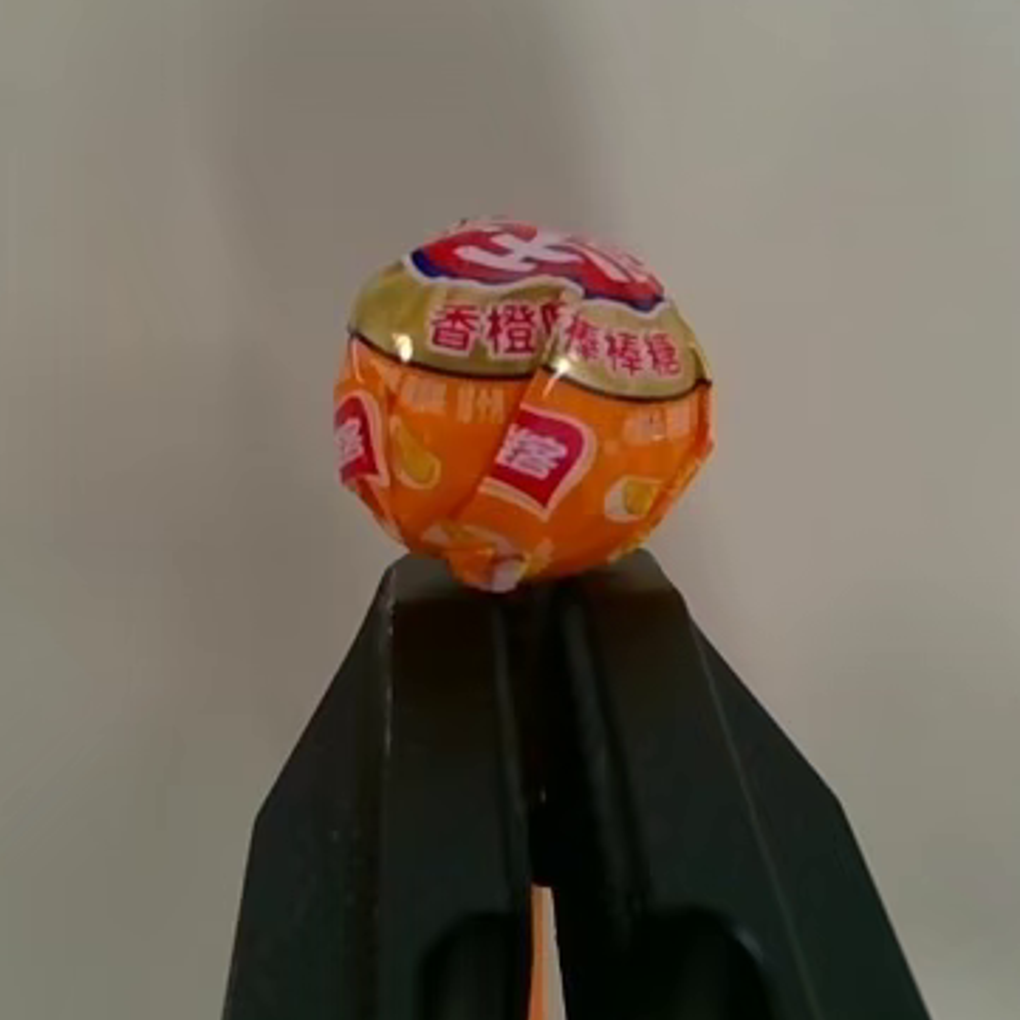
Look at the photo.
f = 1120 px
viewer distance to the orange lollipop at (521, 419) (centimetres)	7.3
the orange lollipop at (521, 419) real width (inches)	1.1
